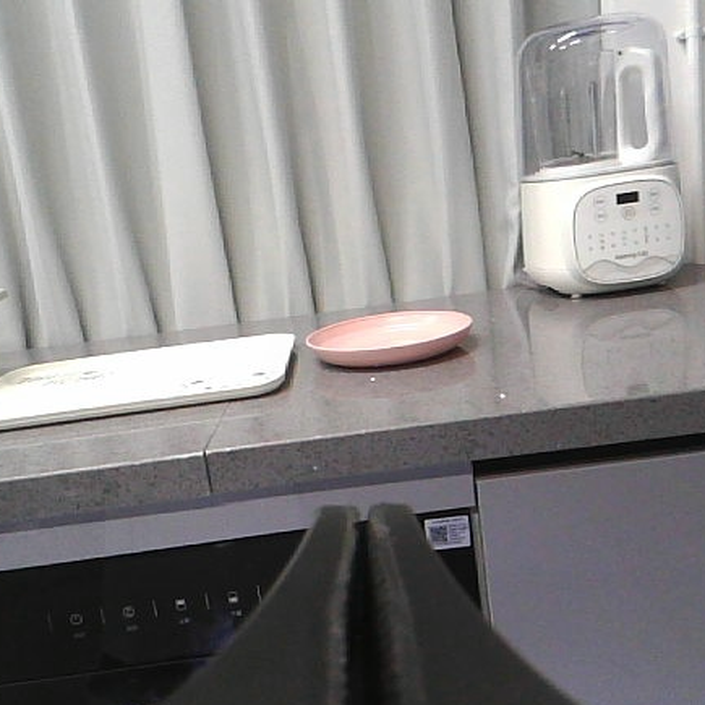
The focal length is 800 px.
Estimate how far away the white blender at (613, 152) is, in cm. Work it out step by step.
Real size ≈ 21.8 cm
Edge pixels: (522, 162), (669, 147)
Apparent size = √((669 − 522)² + (162 − 147)²) = 148 px
Depth = focal length × real size / apparent size = 800 × 21.8 / 148 = 117.8 cm
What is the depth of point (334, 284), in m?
1.325
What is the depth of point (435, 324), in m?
1.001
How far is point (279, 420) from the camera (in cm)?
74.9
